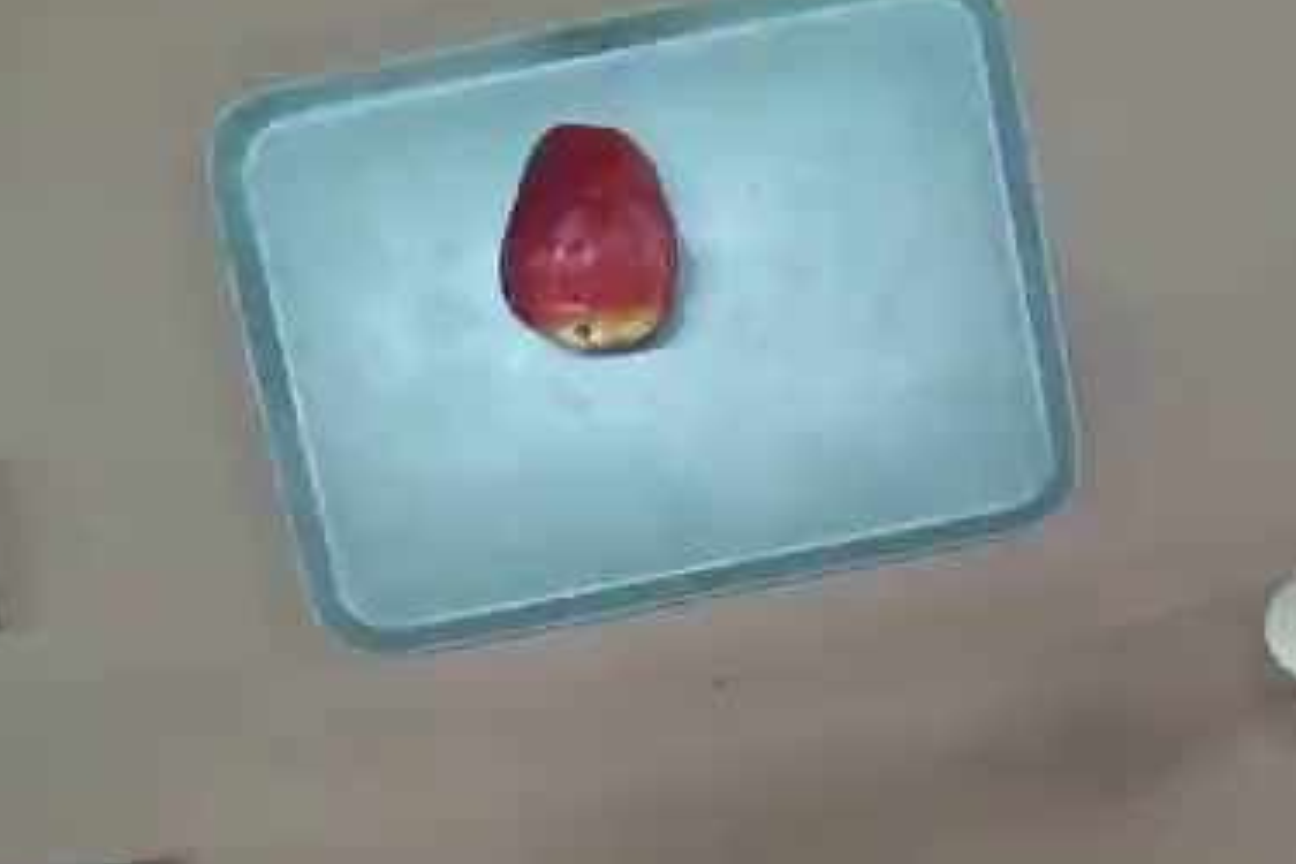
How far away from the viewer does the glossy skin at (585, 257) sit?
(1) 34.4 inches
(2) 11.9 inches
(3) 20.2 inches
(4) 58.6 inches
(3)
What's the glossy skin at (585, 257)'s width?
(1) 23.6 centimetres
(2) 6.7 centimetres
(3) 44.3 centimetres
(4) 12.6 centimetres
(2)
